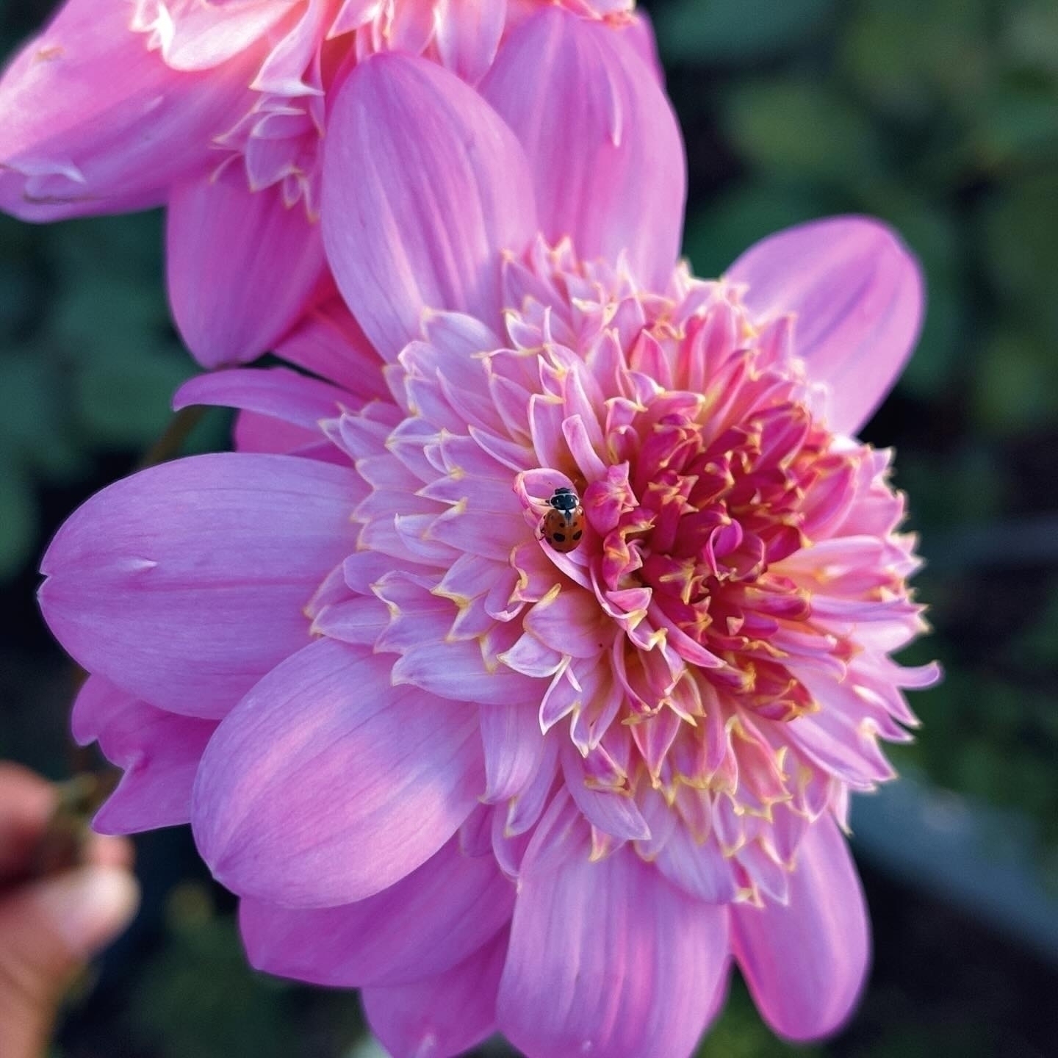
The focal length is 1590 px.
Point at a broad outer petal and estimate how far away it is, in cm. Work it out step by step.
Location: (196, 574)
Edge pixels: (62, 643), (358, 488)
Apparent size = sqrt((358 - 62)^2 + (643 - 488)^2) = 334 px
True size: about 2.9 cm
Distance = focal length * true size / apparent size = 1590 * 2.9 / 334 = 13.8 cm
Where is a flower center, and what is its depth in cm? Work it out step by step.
Location: (724, 541)
Edge pixels: (702, 401), (743, 702)
Apparent size = sqrt((743 - 702)^2 + (702 - 401)^2) = 304 px
True size: about 2.9 cm
Distance = focal length * true size / apparent size = 1590 * 2.9 / 304 = 15.2 cm
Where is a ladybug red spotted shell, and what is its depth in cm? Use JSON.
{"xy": [564, 522], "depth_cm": 14.0}
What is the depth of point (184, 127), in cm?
14.4
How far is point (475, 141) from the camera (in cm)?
14.5
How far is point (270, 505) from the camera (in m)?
0.140
